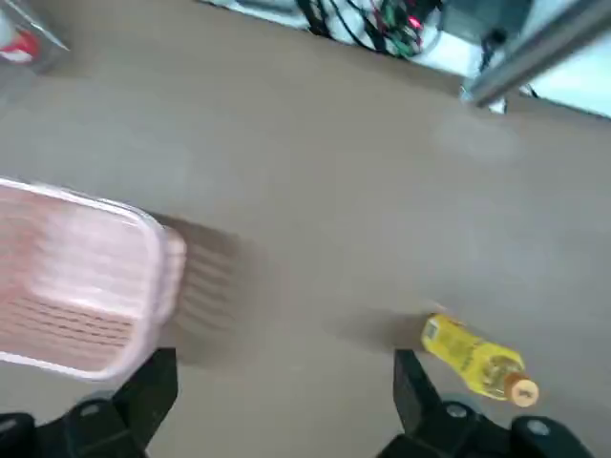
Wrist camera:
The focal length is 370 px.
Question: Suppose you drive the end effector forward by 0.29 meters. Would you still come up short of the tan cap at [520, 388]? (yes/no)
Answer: No.

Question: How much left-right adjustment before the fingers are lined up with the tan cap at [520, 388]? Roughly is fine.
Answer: Right by 0.22 meters.

